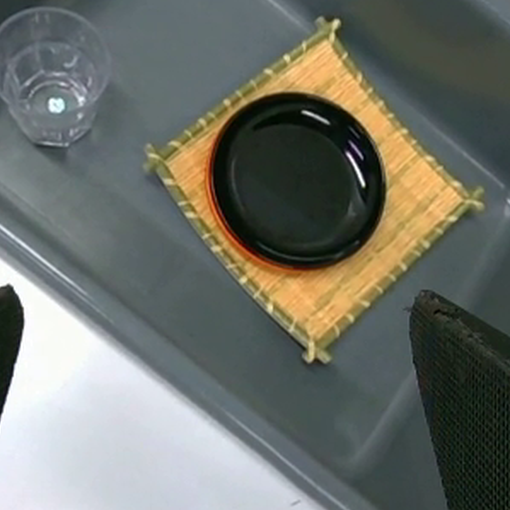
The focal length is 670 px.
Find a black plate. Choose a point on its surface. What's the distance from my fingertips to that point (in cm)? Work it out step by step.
Where the fingertips would meet: at (213, 301), depth ≈ 14.9 cm
Black plate: at (295, 168), depth ≈ 56.9 cm
Ahead = object depth − fingertip depth = 56.9 − 14.9 = 42.0 cm
Right of the fingertips ≈ 5.3 cm
Down from the fingertips ≈ -5.9 cm
Total distance = √(ahead² + right² + down²) = √(42.0² + 5.3² + (-5.9)²) = 42.7 cm
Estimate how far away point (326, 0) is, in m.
0.588
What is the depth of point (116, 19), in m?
0.578
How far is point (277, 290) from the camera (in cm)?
55.0
